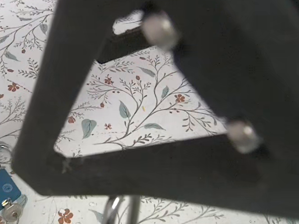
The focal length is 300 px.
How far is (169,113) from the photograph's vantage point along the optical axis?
0.443m

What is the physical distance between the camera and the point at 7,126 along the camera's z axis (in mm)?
355

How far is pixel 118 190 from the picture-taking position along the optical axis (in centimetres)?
7.9

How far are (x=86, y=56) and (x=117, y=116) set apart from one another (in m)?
0.363

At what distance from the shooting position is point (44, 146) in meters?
0.074

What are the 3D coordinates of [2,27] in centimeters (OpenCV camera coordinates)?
(-26.1, -14.2, 49.4)

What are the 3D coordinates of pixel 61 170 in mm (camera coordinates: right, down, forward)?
(-25, 15, 80)

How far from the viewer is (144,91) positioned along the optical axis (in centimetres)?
46.4

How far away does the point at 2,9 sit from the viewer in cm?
53.1

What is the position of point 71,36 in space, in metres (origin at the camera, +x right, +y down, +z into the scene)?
(-0.014, -0.012, 0.052)

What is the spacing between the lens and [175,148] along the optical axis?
0.077 meters

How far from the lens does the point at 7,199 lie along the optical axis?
28.0 cm

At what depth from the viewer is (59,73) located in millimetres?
58
